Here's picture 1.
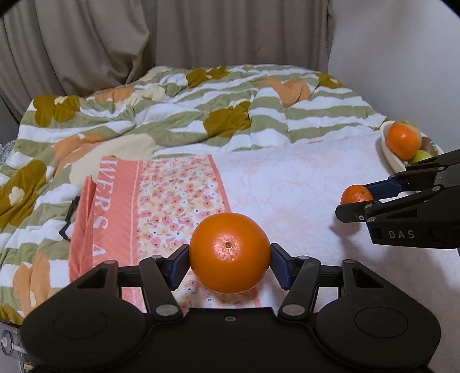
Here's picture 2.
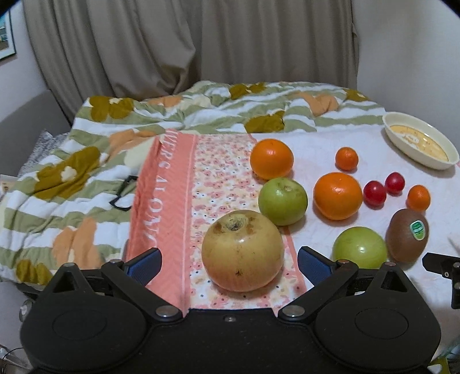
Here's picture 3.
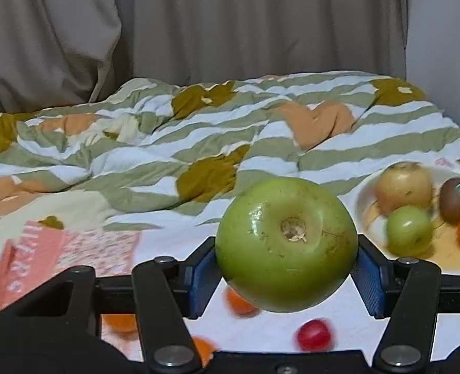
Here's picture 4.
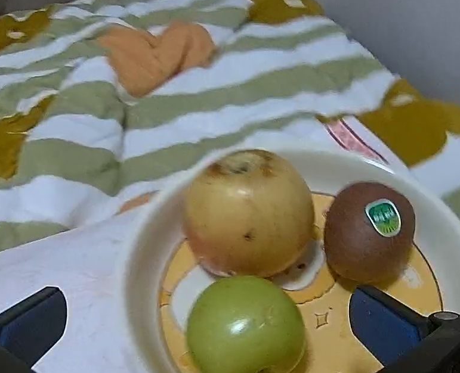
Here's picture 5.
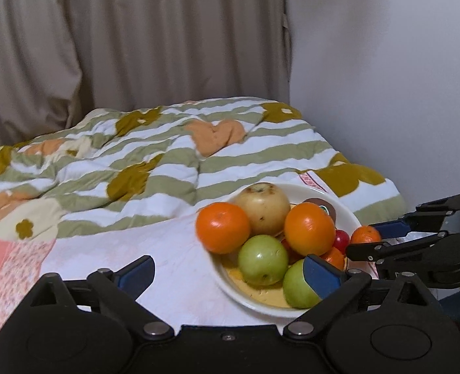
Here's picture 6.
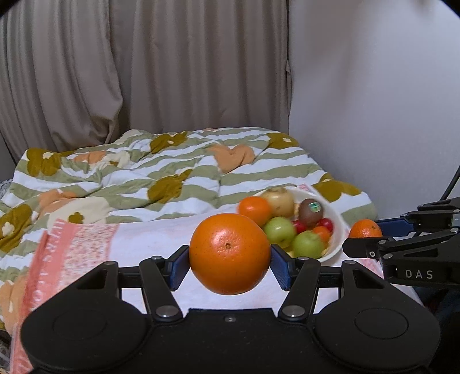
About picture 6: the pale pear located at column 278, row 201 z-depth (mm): 384
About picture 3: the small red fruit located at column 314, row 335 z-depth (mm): 312
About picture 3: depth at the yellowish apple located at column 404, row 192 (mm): 404
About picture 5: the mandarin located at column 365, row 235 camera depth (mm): 221
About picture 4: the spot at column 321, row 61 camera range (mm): 768
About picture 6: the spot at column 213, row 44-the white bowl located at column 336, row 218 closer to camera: white bowl located at column 336, row 218
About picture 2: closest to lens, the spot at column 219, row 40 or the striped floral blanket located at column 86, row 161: striped floral blanket located at column 86, row 161
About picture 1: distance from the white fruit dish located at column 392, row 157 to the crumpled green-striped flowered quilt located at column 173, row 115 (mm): 656
